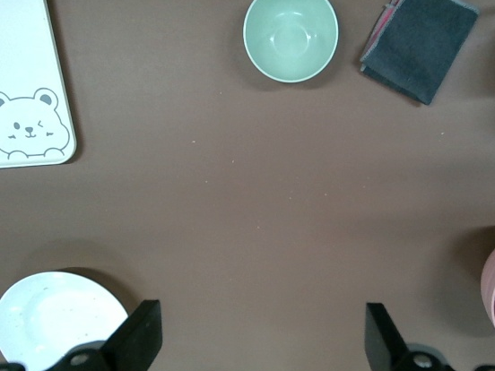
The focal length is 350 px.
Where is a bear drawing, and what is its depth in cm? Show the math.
Pixel: (32, 131)
Edges: (32, 96), (35, 155)
Size in pixels = sqrt((35 - 32)^2 + (155 - 96)^2) = 59 px
Actual size ≈ 8.8 cm
Depth = focal length * actual size / size in pixels = 350 * 8.8 / 59 = 52.2 cm
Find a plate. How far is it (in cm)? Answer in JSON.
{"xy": [52, 312], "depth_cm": 58.0}
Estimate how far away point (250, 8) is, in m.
0.430
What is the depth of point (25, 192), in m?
0.542
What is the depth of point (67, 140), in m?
0.519
